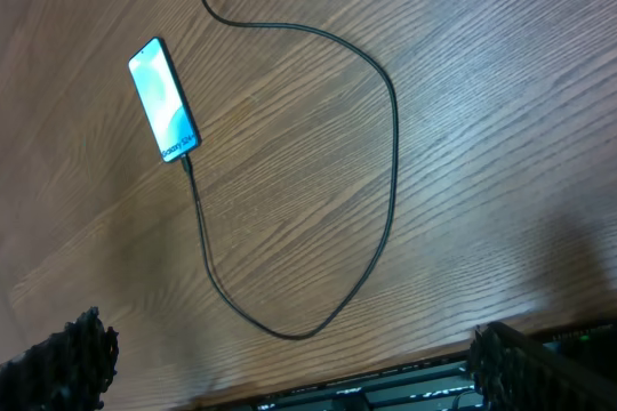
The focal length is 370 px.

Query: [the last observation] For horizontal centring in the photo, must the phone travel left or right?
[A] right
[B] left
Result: [A] right
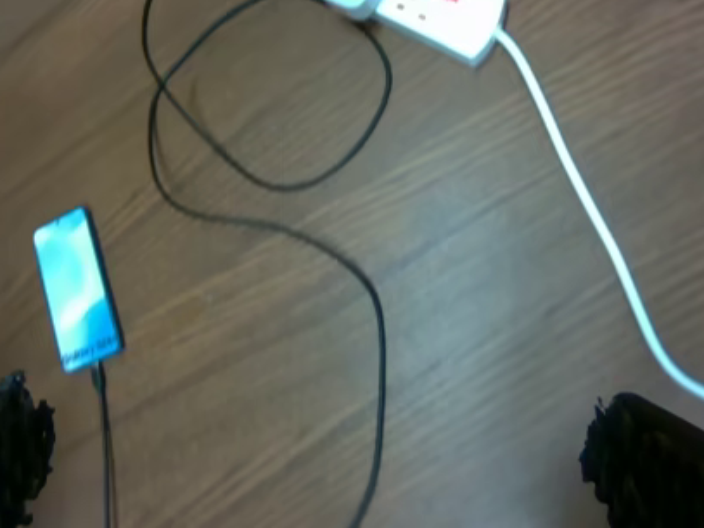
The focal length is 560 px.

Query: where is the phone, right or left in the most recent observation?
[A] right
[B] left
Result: [B] left
